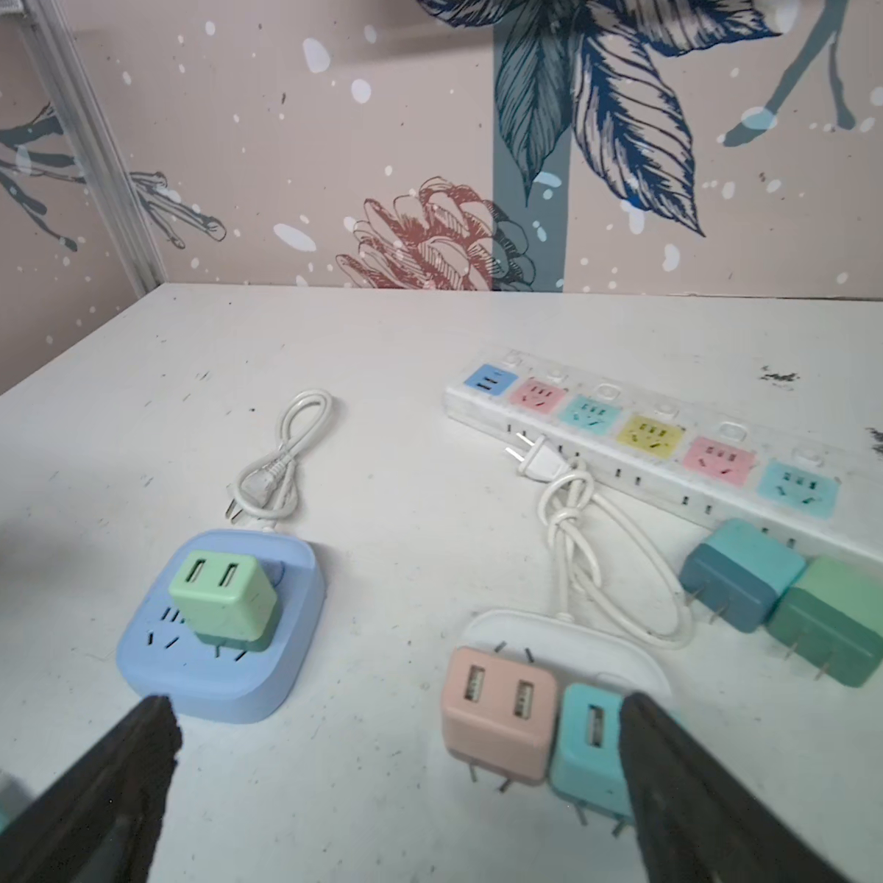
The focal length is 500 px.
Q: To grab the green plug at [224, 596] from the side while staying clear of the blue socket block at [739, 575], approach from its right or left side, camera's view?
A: Left
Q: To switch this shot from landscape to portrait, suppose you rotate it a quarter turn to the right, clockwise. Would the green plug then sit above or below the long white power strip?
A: Above
